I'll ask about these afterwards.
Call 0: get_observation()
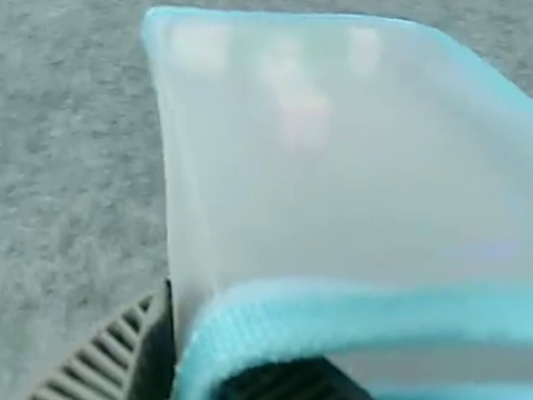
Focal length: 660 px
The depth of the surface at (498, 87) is 28 cm.
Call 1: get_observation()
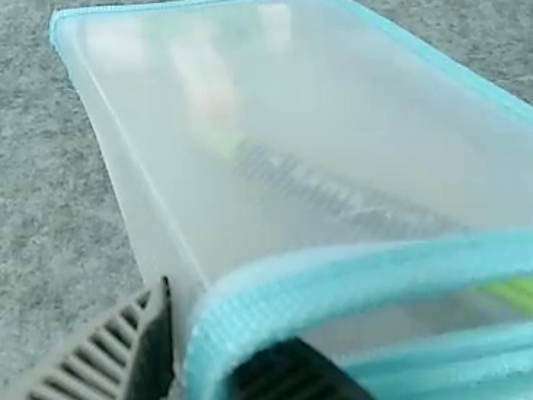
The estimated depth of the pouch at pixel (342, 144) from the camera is 21 cm.
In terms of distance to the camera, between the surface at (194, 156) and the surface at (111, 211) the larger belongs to the surface at (111, 211).
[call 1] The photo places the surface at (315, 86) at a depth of 24 cm.
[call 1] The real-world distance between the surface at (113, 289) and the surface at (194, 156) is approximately 6 cm.
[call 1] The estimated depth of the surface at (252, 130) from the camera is 21 cm.
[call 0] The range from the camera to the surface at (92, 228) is 23 cm.
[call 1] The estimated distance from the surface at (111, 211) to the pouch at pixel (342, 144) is 9 cm.
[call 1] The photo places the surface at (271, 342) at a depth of 10 cm.
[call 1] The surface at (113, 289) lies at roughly 21 cm from the camera.
